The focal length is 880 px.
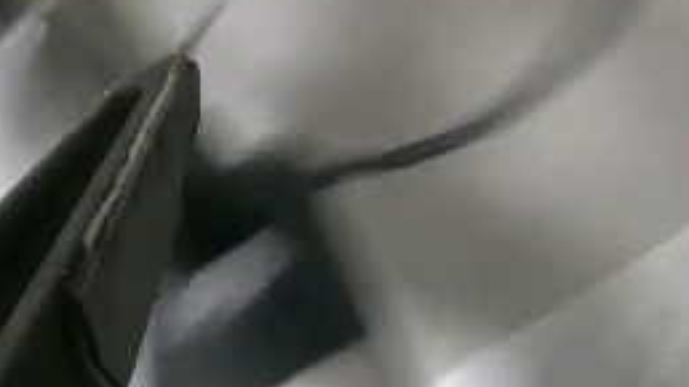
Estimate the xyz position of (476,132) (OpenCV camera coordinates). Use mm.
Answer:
(130, -60, 830)

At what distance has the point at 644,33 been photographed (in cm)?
75.3

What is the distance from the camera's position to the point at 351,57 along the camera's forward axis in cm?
74.5

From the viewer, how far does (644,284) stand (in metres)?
1.019

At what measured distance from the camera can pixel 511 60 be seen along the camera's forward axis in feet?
2.547

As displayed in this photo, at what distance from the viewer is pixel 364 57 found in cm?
75.0

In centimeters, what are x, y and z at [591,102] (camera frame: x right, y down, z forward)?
(24.0, -8.8, 81.3)

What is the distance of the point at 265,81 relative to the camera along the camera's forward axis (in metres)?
0.753

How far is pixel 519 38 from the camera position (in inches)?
29.88

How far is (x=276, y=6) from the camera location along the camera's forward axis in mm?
700

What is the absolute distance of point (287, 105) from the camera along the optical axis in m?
0.771
